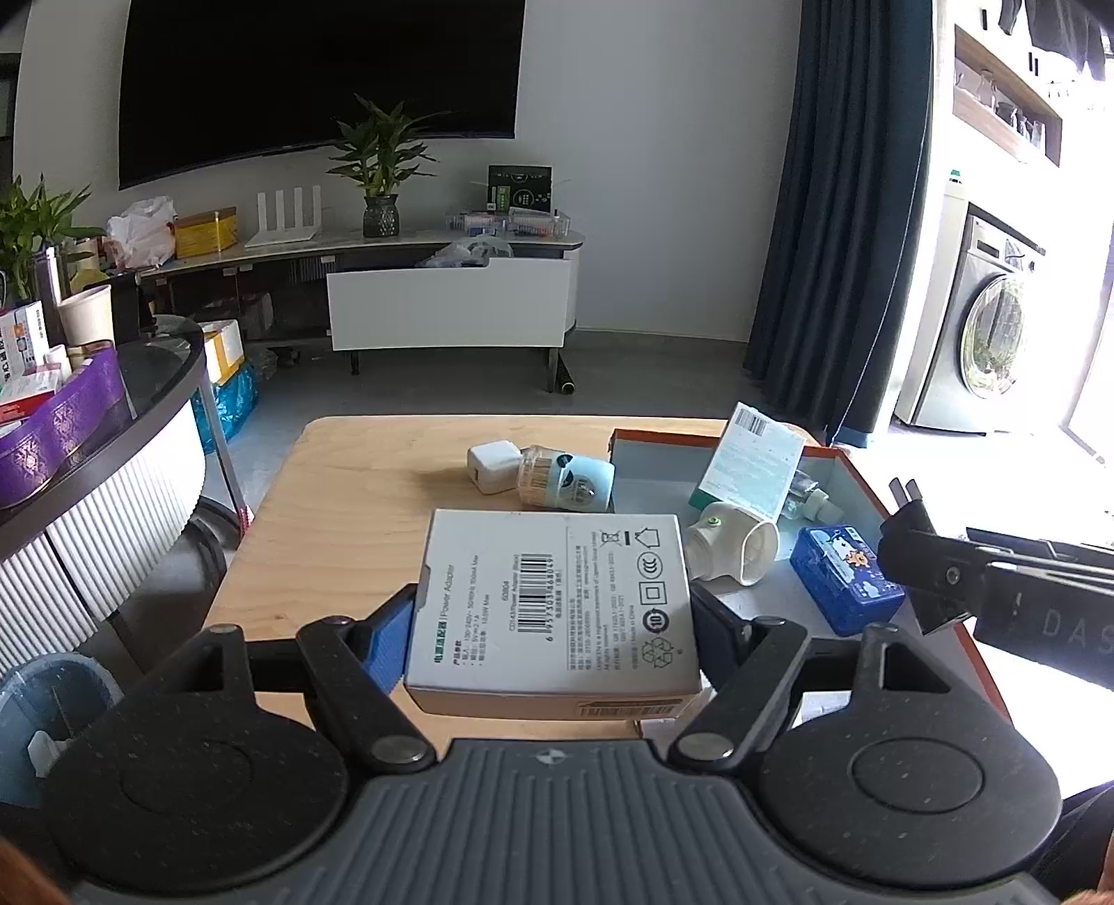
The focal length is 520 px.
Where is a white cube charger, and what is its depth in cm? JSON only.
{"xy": [491, 466], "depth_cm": 40.1}
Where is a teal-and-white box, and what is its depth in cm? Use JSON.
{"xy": [752, 466], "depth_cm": 37.6}
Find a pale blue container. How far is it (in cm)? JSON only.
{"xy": [564, 484], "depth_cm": 37.7}
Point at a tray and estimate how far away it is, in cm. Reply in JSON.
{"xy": [860, 480], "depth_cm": 39.0}
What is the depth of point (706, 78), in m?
1.173
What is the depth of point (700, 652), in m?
0.117
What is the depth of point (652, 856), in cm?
4.2
